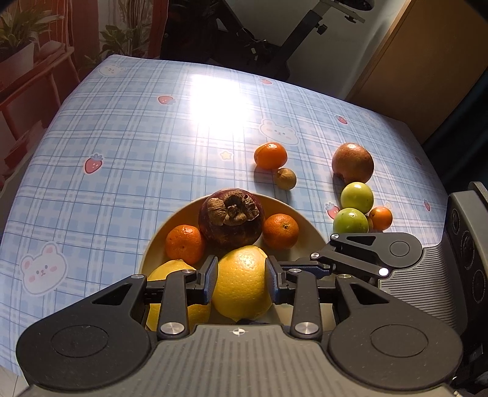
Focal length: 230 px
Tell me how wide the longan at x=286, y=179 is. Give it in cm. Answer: 2.7 cm.
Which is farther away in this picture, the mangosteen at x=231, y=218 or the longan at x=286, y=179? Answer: The longan.
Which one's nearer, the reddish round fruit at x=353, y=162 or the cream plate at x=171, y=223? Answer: The cream plate.
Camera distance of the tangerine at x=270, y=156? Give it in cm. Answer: 27.4 cm.
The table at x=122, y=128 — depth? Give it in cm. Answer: 27.2 cm.
